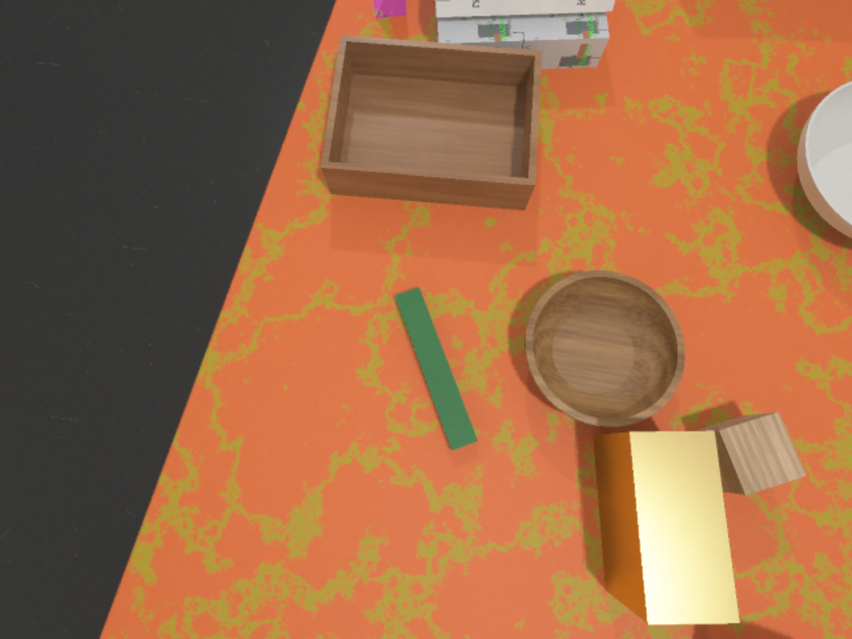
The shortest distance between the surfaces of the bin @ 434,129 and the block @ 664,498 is 17.6 centimetres.
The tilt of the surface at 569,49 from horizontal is 90 deg.
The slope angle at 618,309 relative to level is 38 deg.
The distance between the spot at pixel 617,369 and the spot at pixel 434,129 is 23.3 centimetres.
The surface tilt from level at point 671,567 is 0 deg.
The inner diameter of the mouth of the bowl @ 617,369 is 9.7 centimetres.
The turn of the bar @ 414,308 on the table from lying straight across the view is 70 deg.
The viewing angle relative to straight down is 13 deg.
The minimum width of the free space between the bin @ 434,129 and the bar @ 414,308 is 7.2 centimetres.
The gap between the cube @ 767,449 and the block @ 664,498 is 1.9 centimetres.
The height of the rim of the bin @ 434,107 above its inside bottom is 3.7 centimetres.
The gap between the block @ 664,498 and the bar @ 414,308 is 8.2 centimetres.
